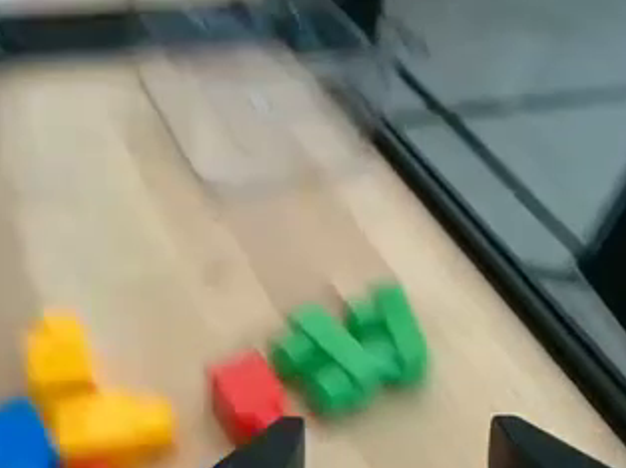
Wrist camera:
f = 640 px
The longest measurement of the small yellow block at (112, 425) is around 5.8 centimeters.
Width-wise, the small yellow block at (112, 425) comes in at 3.5 centimeters.
